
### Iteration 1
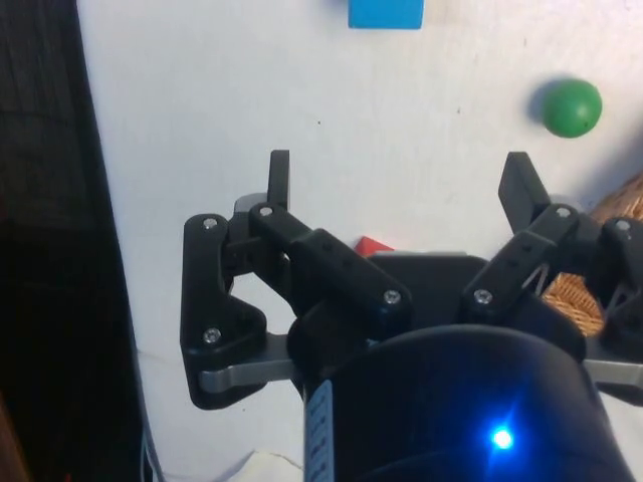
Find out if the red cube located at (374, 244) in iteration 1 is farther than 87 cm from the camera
Nope

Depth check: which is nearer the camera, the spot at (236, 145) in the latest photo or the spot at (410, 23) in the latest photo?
The spot at (410, 23) in the latest photo


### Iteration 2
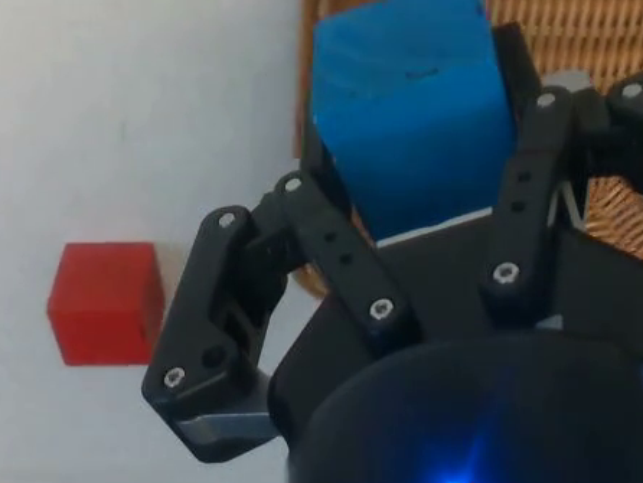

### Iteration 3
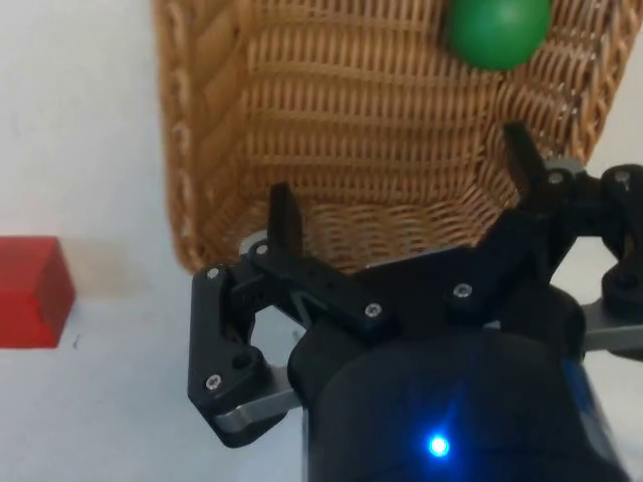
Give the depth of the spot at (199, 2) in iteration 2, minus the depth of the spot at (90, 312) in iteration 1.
-105.0 cm

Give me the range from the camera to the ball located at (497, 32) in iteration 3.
25.5 cm

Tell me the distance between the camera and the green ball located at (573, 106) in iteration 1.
45.1 cm

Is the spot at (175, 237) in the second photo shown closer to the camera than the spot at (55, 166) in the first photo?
Yep

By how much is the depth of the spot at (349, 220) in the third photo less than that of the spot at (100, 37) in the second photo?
5.6 cm

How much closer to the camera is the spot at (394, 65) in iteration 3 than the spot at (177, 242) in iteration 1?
29.6 cm

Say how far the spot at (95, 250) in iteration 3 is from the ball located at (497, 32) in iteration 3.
26.5 cm

